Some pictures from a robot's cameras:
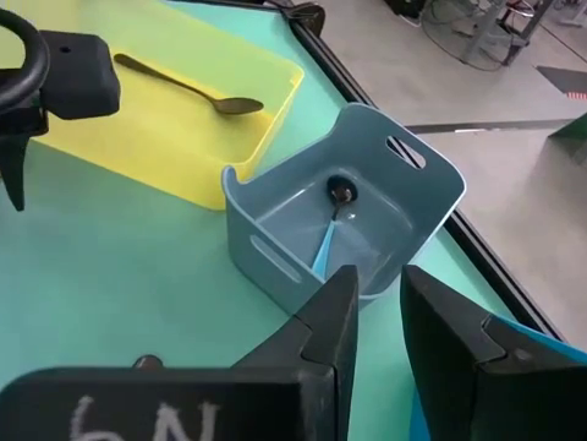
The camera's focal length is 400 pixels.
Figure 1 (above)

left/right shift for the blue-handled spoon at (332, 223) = 2.9 cm left
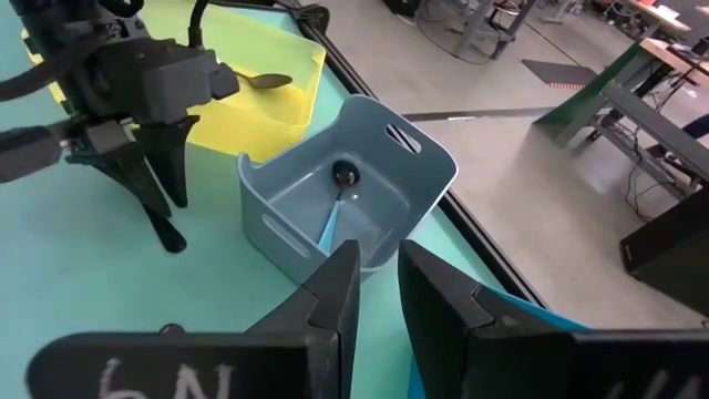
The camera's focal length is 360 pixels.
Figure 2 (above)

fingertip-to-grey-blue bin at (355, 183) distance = 30.2 cm
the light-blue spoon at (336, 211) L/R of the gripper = left
